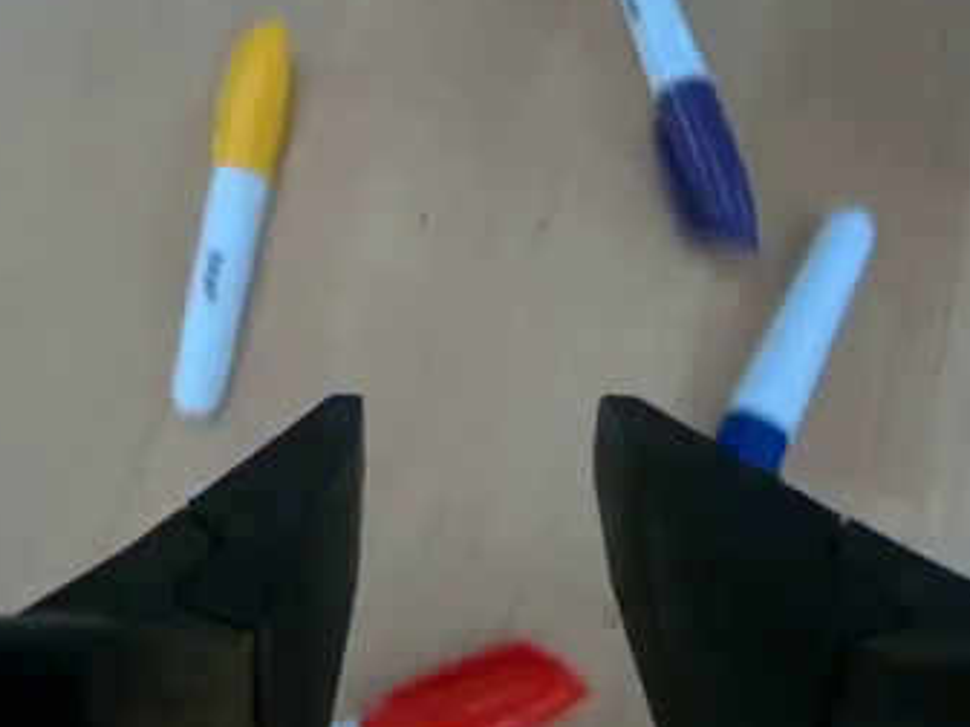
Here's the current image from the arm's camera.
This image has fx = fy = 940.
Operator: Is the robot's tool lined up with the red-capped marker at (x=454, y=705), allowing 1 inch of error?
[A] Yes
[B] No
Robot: B
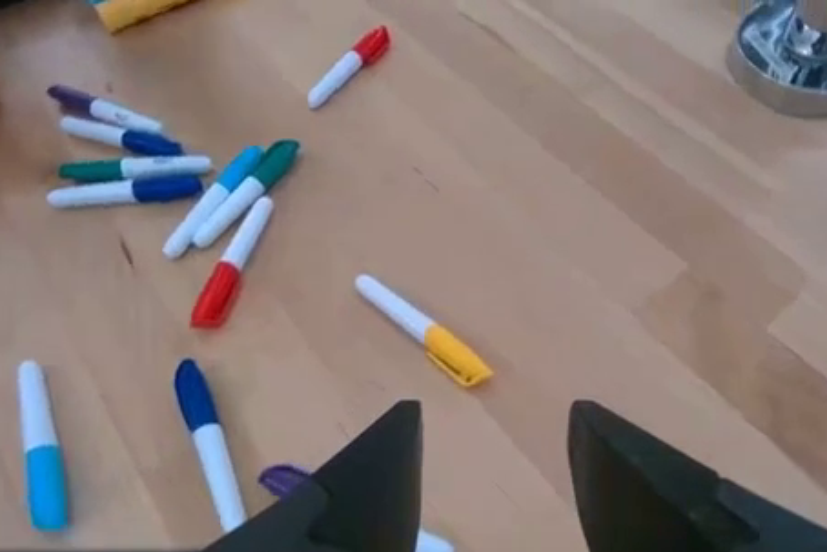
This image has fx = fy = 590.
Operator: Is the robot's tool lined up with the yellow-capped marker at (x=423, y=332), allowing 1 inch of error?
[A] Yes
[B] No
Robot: B
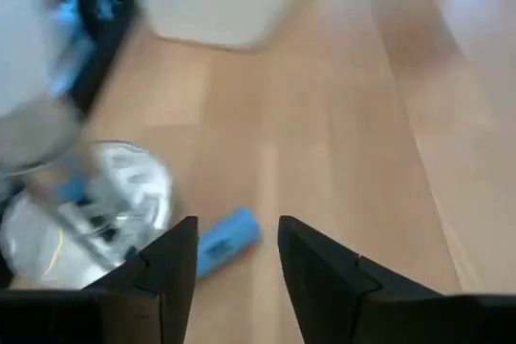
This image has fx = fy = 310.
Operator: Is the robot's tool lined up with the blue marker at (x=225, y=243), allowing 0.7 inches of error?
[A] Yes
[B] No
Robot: B
